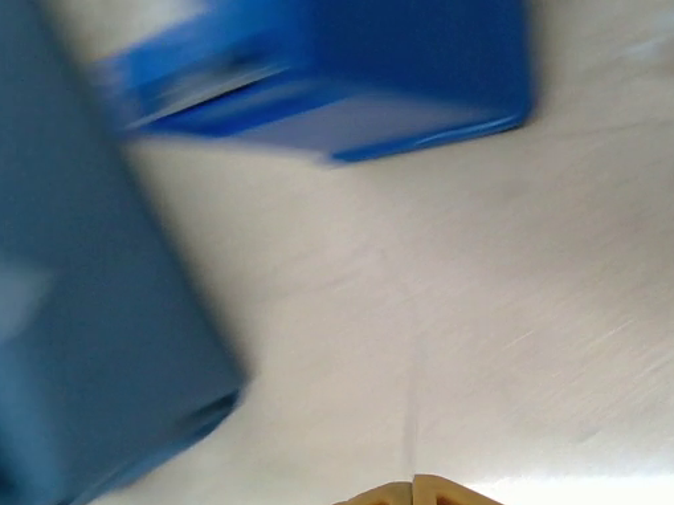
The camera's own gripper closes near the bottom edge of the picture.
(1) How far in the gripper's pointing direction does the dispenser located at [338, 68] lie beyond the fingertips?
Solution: 1.0 centimeters
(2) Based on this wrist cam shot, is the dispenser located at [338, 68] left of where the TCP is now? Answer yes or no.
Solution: yes
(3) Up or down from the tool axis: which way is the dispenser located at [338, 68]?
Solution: up
